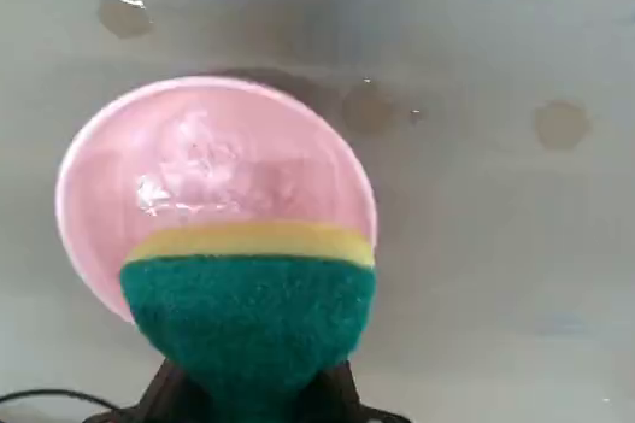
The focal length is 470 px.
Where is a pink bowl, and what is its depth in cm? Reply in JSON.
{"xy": [189, 150], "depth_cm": 20.5}
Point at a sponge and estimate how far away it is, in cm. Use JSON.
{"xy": [256, 305], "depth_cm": 11.8}
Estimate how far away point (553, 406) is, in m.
0.325
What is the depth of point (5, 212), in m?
0.263
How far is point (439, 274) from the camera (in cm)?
27.2
